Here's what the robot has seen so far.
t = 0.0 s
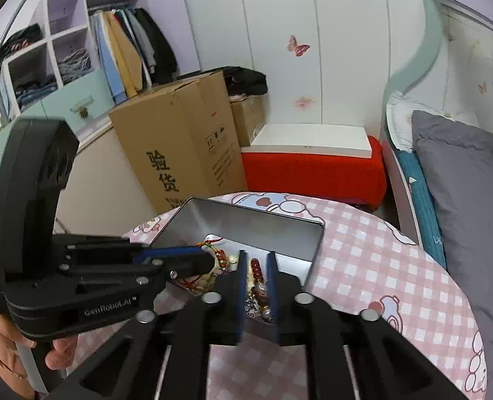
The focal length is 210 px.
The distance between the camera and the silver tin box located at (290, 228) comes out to 19 cm.
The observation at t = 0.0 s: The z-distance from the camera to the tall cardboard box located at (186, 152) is 76 cm.
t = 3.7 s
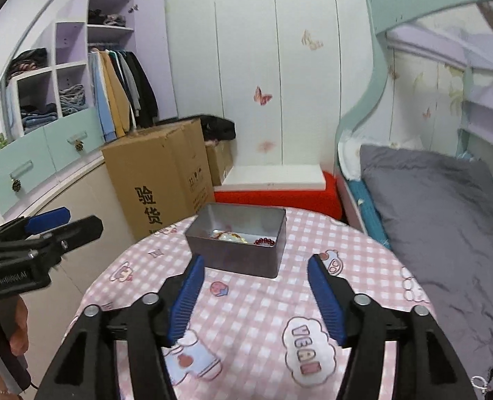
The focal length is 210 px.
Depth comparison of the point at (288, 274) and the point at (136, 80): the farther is the point at (136, 80).
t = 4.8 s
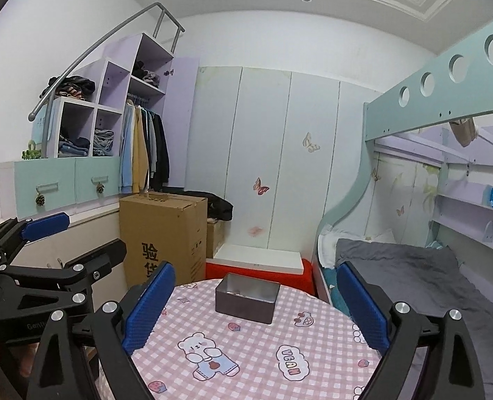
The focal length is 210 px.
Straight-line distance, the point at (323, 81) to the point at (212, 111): 92 cm.
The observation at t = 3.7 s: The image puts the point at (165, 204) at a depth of 97 cm.
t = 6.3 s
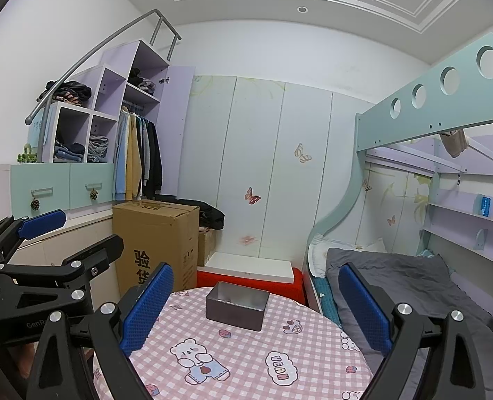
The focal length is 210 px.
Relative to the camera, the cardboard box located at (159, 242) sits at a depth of 102 cm.
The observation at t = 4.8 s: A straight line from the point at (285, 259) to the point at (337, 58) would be 171 cm long.
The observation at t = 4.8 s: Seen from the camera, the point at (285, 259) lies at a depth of 153 cm.
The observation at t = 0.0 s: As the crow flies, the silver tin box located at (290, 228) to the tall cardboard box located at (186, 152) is 66 cm.
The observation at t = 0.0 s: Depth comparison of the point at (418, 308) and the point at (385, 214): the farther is the point at (385, 214).
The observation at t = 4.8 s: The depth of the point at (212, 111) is 160 cm.
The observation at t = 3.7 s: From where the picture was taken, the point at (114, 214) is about 101 cm away.
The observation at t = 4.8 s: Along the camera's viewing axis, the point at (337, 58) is 139 cm out.
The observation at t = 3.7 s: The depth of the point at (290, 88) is 123 cm.
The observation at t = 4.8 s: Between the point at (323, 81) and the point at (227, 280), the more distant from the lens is the point at (323, 81).
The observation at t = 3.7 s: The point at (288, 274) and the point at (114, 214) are 105 cm apart.
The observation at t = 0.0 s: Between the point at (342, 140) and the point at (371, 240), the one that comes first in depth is the point at (371, 240).
